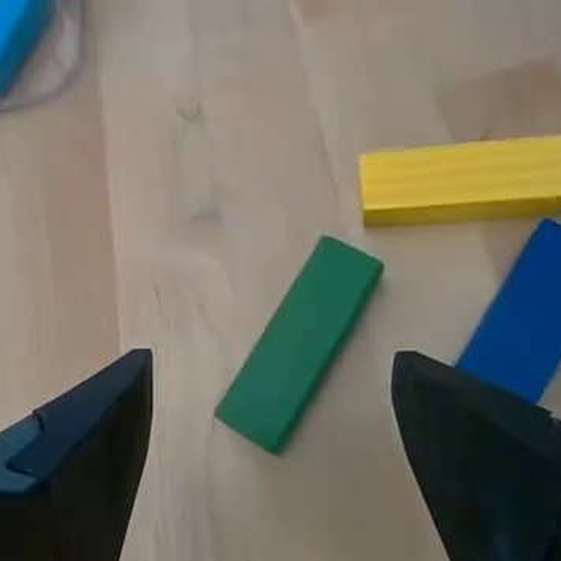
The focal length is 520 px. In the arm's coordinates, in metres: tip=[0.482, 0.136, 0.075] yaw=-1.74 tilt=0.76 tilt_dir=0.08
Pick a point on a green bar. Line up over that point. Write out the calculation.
Green bar: pixel (298, 343)
Going straight down, the gripper lands at: (307, 420)
Error right in the picture ~ 0.000 m
Error up in the picture ~ 0.024 m
Picture right, in the arm's axes = (cos(yaw), sin(yaw)) = (cos(-1.74), sin(-1.74)) = (-0.168, -0.986)
Picture up, in the arm's axes = (-sin(yaw), cos(yaw)) = (0.986, -0.168)
Move = error right * picture right + error up * picture up = 0.000 * (-0.168, -0.986) + 0.024 * (0.986, -0.168) = (0.024, -0.004) m
New position = tip + move = (0.482, 0.136) + (0.024, -0.004) = (0.506, 0.132) m
Length of the move = sqrt(0.024**2 + (-0.004)**2) = 0.024 m
Already lined up (within 0.02 m)? 0.024 >= 0.02, so no
